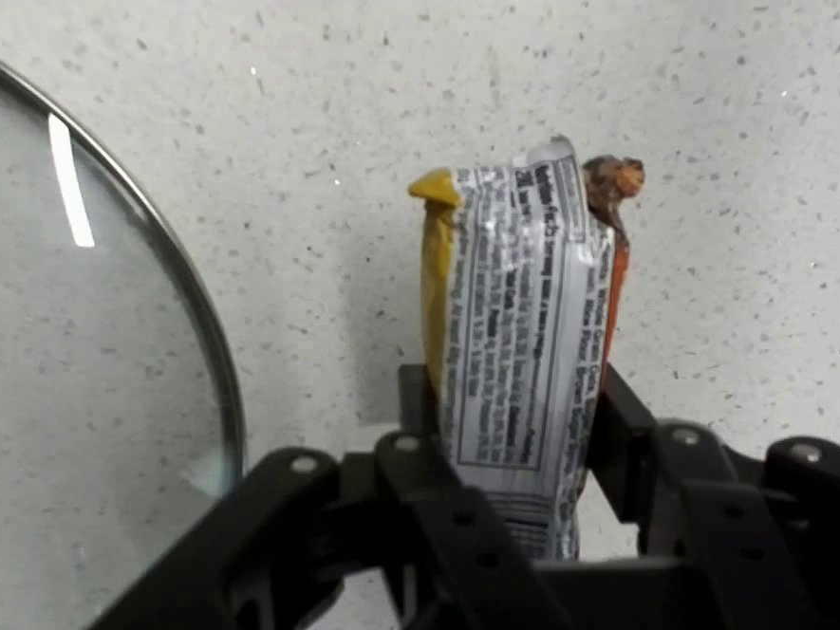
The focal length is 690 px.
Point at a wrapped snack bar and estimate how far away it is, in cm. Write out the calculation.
Pixel: (526, 294)
Edge pixels: (425, 361), (609, 344)
Size in the image = sqrt((609 - 425)**2 + (361 - 344)**2) = 185 px
True size ~ 3.9 cm
Depth = focal length * true size / size in the image = 690 * 3.9 / 185 = 14.5 cm
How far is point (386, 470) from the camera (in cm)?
11.8
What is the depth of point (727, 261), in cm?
23.1
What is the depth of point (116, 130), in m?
0.212
